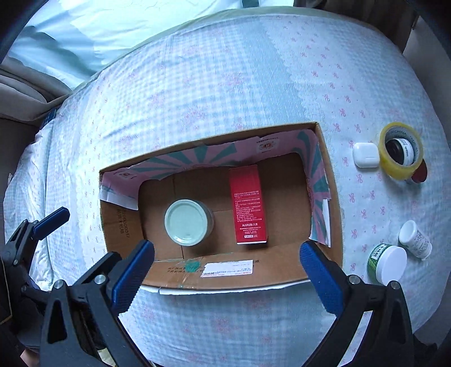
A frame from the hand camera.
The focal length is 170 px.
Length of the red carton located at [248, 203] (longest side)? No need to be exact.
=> 105mm
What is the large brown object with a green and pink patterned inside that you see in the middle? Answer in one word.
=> Box
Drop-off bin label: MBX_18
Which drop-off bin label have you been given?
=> The drop-off bin label is MBX_18.
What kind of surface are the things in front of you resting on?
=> A pale patterned cloth, like a bedsheet.
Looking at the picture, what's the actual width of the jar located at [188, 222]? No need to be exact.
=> 70mm
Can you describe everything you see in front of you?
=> An open container with a patterned lining sits in the middle, holding a pale round-lidded item and a red rectangular item. A few small things, including a yellow ring-shaped item and a white-lidded one with green on its side, lie off to the right. Your black gripper fingers with blue dots reach in from the bottom corners.
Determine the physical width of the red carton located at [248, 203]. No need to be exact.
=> 42mm
